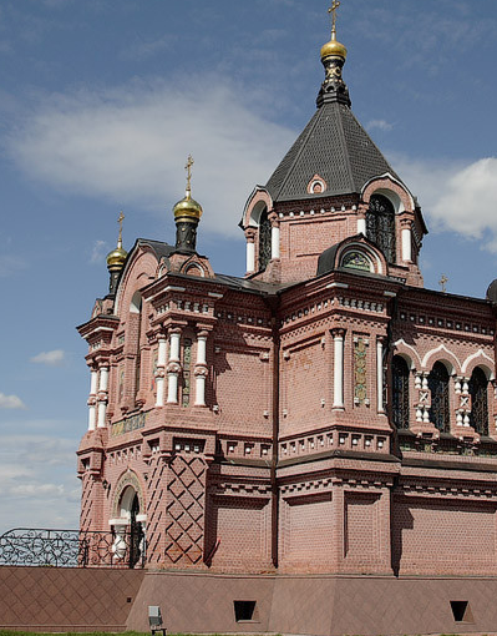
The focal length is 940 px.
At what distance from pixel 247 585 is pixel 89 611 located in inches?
120

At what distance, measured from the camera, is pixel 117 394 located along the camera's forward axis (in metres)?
22.6

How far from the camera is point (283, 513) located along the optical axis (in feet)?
63.5

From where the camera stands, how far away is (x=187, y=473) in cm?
1842

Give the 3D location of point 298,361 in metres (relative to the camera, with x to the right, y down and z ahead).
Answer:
(1.05, 0.90, 19.76)

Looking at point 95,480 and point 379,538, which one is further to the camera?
point 95,480

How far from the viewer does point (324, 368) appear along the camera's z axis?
18.8 meters

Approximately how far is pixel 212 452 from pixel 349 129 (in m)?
9.50

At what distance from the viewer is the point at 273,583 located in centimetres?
1901

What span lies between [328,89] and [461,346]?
26.9 feet

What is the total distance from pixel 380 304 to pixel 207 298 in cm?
354

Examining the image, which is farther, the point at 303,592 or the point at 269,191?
the point at 269,191

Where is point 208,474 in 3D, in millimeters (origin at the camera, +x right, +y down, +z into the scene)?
(-787, 3091, 18850)

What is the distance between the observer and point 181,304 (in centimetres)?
1905

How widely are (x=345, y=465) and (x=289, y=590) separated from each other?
2.79 meters

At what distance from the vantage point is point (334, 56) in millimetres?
25012

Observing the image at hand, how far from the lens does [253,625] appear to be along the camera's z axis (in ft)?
60.2

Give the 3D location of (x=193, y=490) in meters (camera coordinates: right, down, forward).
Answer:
(-1.06, 3.33, 18.41)

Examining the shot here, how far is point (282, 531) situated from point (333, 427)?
2767 millimetres

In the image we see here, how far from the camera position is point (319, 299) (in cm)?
1910
